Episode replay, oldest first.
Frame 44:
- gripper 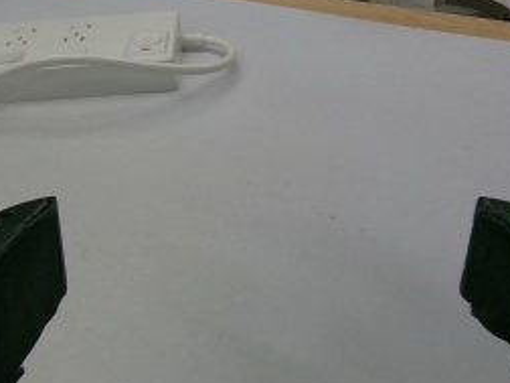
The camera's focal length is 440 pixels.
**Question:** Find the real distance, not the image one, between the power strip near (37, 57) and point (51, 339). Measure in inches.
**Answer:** Looks like 7.6 in.

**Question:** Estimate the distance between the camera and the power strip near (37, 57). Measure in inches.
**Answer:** Looks like 10.9 in.

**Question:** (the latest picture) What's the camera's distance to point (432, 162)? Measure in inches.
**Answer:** That's 9.5 in.

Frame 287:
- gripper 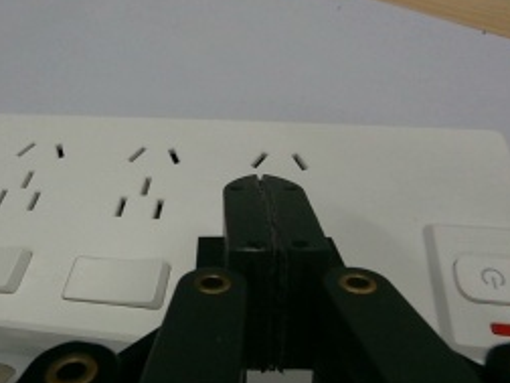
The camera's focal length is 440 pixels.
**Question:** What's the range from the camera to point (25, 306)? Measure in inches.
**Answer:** Around 4.7 in.

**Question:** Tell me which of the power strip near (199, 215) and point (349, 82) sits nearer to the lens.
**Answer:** Should be the power strip near (199, 215).

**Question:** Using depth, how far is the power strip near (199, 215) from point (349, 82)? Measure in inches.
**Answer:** That's roughly 4.6 in.

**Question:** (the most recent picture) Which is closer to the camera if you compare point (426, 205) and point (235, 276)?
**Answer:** Point (235, 276) is nearer.

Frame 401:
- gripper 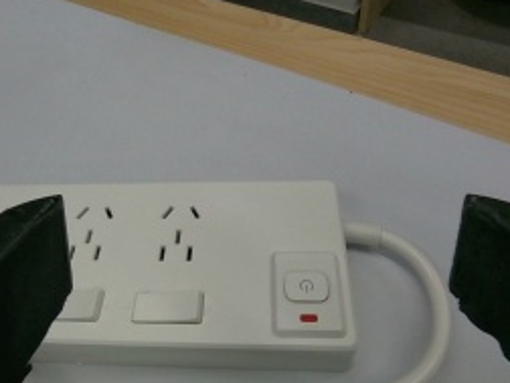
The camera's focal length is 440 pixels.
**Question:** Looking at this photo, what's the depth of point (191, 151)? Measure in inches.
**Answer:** Around 10.9 in.

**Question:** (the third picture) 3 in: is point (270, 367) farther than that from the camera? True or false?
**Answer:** True

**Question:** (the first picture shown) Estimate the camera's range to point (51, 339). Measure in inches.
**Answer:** The depth is 6.5 in.

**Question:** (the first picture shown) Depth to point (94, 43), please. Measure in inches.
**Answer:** Roughly 12.2 in.

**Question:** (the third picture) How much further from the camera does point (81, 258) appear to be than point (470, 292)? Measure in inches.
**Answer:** 4.2 in more distance.

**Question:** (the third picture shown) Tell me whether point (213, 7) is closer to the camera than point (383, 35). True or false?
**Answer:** True

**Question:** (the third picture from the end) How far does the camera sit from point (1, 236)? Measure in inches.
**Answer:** It's roughly 2.8 in from the lens.

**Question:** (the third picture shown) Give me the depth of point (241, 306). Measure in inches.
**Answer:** Somewhere near 7.2 in.

